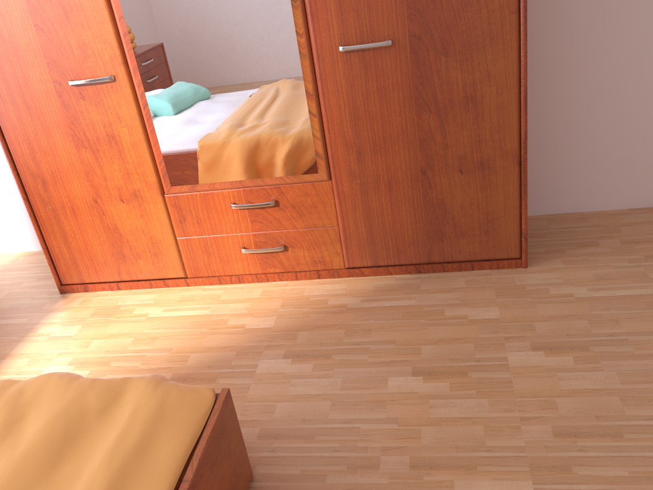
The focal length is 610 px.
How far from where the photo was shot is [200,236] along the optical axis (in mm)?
2515

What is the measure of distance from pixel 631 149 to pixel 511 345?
3.80ft

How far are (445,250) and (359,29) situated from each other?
2.91ft

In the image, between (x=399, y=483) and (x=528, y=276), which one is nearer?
(x=399, y=483)

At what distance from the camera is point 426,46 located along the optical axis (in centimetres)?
203

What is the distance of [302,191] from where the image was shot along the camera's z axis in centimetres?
235

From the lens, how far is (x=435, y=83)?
6.85ft

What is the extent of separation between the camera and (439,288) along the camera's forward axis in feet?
7.63

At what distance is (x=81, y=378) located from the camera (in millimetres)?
1579

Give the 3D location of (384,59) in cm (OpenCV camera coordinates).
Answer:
(20, -63, 207)

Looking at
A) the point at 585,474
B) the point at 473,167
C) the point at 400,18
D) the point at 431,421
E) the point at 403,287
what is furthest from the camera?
the point at 403,287

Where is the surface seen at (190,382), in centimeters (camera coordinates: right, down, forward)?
(-45, 46, 204)

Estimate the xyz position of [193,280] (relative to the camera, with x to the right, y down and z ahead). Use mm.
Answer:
(-569, 153, 2612)

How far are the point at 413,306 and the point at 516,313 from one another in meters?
0.36

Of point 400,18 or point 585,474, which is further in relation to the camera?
point 400,18

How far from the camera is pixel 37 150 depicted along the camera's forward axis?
2423 mm

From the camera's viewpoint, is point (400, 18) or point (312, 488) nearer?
point (312, 488)

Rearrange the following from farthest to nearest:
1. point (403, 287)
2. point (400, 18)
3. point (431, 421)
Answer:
point (403, 287), point (400, 18), point (431, 421)

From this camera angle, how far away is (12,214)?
3142mm

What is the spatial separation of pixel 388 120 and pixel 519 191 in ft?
1.80

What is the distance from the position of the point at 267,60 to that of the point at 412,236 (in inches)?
33.4

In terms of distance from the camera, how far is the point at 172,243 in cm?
254

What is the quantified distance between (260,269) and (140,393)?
1105 mm
